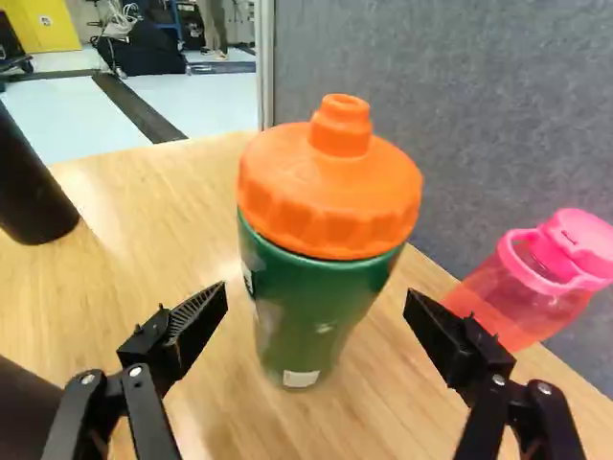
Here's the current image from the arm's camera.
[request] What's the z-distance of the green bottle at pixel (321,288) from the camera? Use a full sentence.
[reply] The camera's distance to the green bottle at pixel (321,288) comes out to 83mm.
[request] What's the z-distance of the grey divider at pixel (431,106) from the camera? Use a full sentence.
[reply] The camera's distance to the grey divider at pixel (431,106) comes out to 286mm.
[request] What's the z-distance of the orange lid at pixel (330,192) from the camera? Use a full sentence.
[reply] The camera's distance to the orange lid at pixel (330,192) comes out to 67mm.
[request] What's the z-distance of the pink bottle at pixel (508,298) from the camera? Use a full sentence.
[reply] The camera's distance to the pink bottle at pixel (508,298) comes out to 153mm.
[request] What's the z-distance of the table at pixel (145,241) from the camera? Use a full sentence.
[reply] The camera's distance to the table at pixel (145,241) comes out to 299mm.
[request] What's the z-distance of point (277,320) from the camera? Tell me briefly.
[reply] The camera's distance to point (277,320) comes out to 110mm.
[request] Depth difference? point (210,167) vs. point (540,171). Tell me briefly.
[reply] Along the viewing axis, point (210,167) lies beyond point (540,171) by 203mm.
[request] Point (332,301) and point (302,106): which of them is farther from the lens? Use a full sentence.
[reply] Between point (332,301) and point (302,106), the object deeper in the scene is point (302,106).
